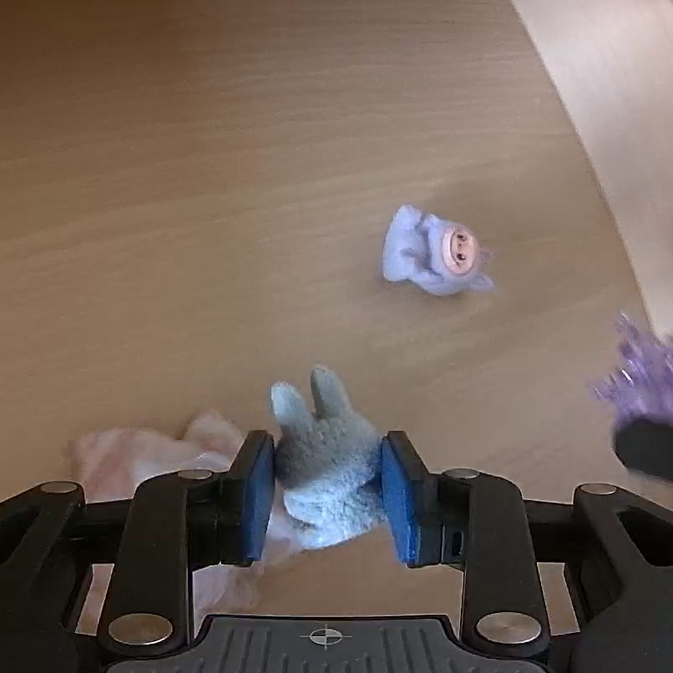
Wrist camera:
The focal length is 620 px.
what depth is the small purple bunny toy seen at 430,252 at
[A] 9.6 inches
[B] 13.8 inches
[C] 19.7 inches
[A]
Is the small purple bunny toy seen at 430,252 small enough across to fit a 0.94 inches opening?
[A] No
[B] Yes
[A]
